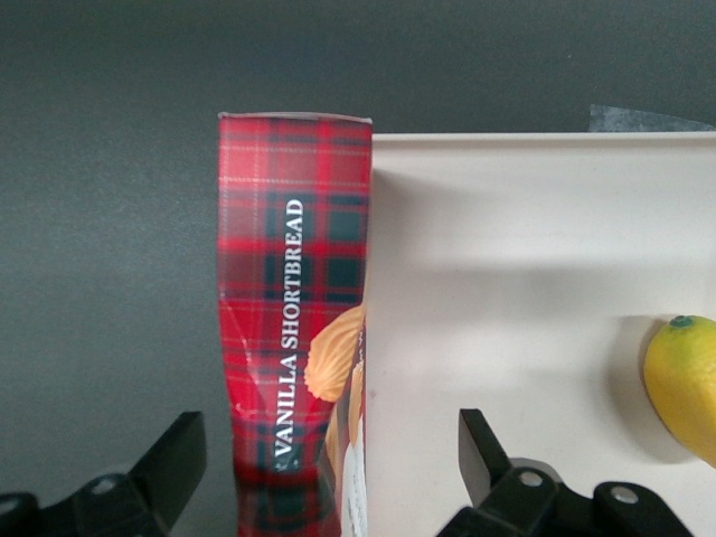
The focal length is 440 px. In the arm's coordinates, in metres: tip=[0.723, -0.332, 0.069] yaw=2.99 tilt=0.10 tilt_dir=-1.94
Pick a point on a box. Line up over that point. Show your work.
Box: pixel (293, 324)
Going straight down, the gripper lands at: (328, 413)
Gap right in the picture ≈ -0.006 m
Gap up in the picture ≈ 0.043 m
Picture right, in the arm's axes = (cos(yaw), sin(yaw)) = (cos(2.99), sin(2.99)) = (-0.989, 0.151)
Picture up, in the arm's axes = (-sin(yaw), cos(yaw)) = (-0.151, -0.989)
Move = gap right · picture right + gap up · picture up = -0.006 · (-0.989, 0.151) + 0.043 · (-0.151, -0.989) = (-0.001, -0.043) m
Target = tip + move = (0.723, -0.332) + (-0.001, -0.043) = (0.722, -0.375) m
Distance to move = √((-0.001)² + (-0.043)²) = 0.043 m
Already lined up (within 0.02 m)? 0.043 ≥ 0.02, so no
